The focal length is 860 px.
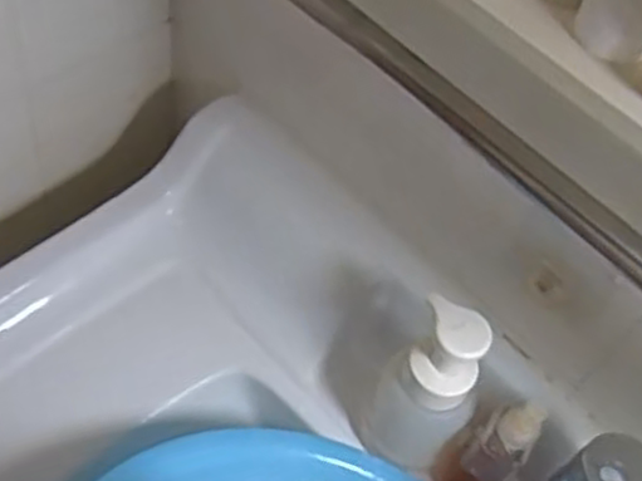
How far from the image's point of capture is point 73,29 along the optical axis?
2.207ft

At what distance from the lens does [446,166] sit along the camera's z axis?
61.5cm

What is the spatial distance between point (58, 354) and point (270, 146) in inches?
9.33

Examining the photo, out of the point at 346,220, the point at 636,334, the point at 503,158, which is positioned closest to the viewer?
the point at 503,158

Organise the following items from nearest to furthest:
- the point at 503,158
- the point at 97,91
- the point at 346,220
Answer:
the point at 503,158, the point at 346,220, the point at 97,91

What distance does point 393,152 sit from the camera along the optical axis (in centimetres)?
64.9

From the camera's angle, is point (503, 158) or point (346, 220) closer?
point (503, 158)

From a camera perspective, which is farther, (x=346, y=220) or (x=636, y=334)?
(x=346, y=220)

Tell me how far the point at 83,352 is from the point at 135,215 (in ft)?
0.400

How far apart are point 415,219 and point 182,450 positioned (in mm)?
234

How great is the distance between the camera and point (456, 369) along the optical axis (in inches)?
22.16

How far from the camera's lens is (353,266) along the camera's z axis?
66.6 cm

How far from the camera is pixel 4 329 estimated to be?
2.125 feet

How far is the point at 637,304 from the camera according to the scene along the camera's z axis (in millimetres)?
533

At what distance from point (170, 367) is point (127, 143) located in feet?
0.870

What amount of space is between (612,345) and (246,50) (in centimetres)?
39.7

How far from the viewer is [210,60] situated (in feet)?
2.560

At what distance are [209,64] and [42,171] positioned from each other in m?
0.181

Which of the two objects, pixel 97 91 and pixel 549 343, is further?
pixel 97 91

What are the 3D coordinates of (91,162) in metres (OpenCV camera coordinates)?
(-0.218, -0.074, 0.804)

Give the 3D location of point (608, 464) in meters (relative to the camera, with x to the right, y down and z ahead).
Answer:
(0.160, 0.125, 0.503)

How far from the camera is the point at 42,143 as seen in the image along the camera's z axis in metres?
0.741

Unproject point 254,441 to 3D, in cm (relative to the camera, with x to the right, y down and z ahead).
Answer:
(-4.6, 14.0, 59.9)
